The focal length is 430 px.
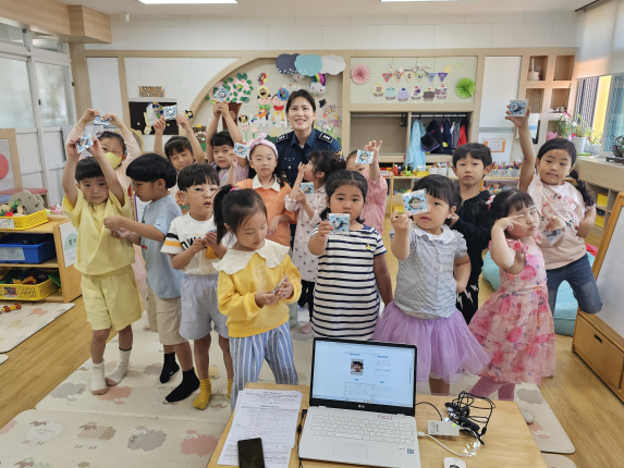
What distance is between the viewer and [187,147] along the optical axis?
276 centimetres

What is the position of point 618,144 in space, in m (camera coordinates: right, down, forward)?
(3.37, -0.99, 4.69)

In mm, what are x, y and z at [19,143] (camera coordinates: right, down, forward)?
(-3480, -1082, 5086)

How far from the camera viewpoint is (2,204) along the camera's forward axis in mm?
3799

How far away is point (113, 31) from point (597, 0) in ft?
20.4

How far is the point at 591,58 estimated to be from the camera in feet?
17.7

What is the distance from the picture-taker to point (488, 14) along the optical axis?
5.63 meters

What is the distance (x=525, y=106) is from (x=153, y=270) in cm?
213

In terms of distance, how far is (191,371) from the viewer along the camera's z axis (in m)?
2.32

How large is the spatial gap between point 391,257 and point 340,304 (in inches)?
111

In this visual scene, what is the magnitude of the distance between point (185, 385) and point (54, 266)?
1803 mm

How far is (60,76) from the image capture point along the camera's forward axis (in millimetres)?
5849

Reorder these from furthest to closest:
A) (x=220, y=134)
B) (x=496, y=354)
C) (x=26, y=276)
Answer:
(x=26, y=276) → (x=220, y=134) → (x=496, y=354)

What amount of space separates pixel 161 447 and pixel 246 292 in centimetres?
92

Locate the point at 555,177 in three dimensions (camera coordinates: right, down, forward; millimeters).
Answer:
(1239, -285, 2165)

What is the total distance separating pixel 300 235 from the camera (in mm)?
2489

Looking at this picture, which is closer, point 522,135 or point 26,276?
point 522,135

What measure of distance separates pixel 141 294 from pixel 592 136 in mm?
5865

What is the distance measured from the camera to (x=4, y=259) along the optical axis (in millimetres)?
3378

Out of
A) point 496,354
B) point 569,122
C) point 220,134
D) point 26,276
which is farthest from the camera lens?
point 569,122

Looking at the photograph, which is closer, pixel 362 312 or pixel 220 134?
pixel 362 312

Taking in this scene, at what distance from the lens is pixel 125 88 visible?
599 centimetres

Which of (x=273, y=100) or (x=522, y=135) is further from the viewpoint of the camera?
(x=273, y=100)
